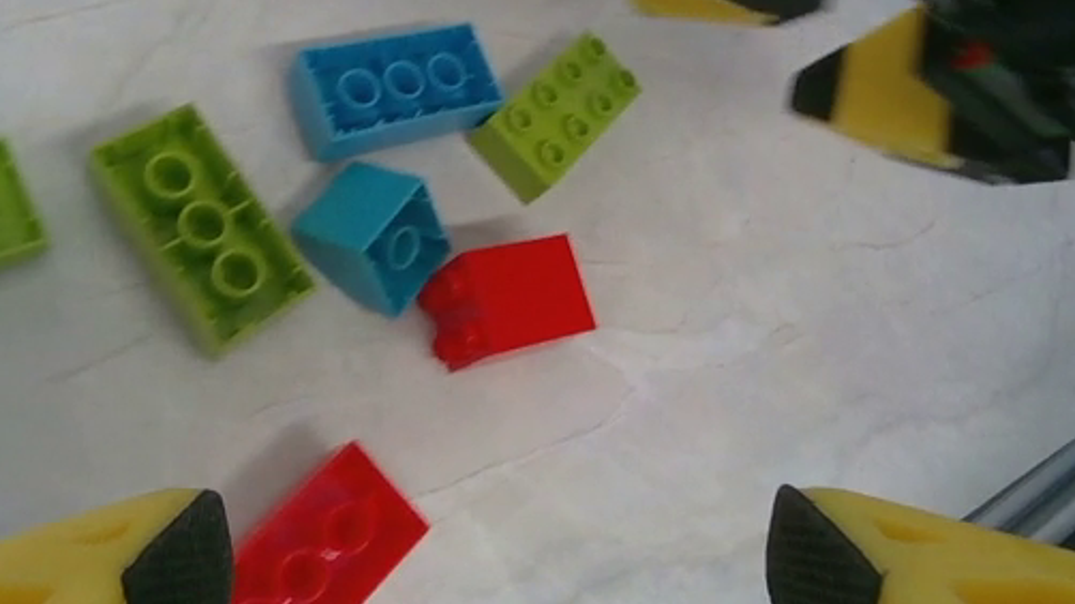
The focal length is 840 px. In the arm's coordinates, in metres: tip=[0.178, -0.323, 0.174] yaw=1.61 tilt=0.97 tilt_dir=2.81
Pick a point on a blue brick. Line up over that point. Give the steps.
Blue brick: pixel (388, 91)
Where the gripper would land: (239, 568)
Offset right in the picture ≈ 0.030 m
Offset up in the picture ≈ 0.140 m
Picture right, in the arm's axes = (cos(yaw), sin(yaw)) = (cos(1.61), sin(1.61)) = (-0.039, 0.999)
Picture up, in the arm's axes = (-sin(yaw), cos(yaw)) = (-0.999, -0.039)
Move = offset right × picture right + offset up × picture up = 0.030 × (-0.039, 0.999) + 0.140 × (-0.999, -0.039) = (-0.141, 0.025) m
Goal = tip + move = (0.178, -0.323) + (-0.141, 0.025) = (0.037, -0.298) m
Length of the move = √((-0.141)² + 0.025²) = 0.143 m
Lined up before moving (within 0.02 m)? 0.143 ≥ 0.02, so no
